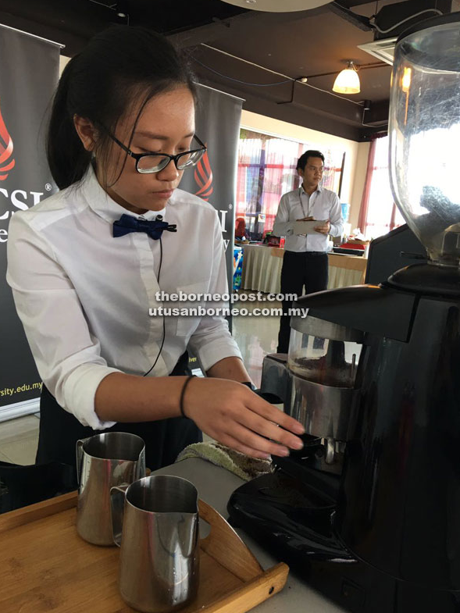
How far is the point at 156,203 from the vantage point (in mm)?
927

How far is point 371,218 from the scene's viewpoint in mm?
8968

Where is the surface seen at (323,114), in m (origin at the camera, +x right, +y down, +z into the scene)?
(1.47, -3.01, 7.64)

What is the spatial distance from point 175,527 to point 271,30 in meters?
5.41

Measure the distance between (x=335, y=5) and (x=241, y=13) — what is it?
0.70 m

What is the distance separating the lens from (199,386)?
2.09 ft

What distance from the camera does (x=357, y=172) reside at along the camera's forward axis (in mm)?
8961

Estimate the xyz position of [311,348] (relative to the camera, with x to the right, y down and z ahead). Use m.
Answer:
(0.10, 0.05, 0.62)

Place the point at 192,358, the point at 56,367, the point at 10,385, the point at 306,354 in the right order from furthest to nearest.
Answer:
the point at 192,358
the point at 10,385
the point at 56,367
the point at 306,354

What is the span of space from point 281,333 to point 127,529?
360 cm

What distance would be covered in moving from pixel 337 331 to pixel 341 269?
5198 millimetres

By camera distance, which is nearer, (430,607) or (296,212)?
(430,607)

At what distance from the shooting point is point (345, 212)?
29.3 ft

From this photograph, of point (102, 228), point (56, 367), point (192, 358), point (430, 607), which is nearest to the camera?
point (430, 607)

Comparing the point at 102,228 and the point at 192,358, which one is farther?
the point at 192,358

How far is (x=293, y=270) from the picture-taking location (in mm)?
4336

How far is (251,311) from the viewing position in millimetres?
5937

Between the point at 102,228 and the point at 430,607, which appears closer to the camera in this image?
the point at 430,607

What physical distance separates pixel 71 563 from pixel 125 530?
113 mm

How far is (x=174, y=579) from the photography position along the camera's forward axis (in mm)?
482

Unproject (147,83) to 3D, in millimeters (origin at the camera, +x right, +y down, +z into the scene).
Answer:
(-141, -380, 834)

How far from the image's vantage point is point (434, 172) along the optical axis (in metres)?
0.61

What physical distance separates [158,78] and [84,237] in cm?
32
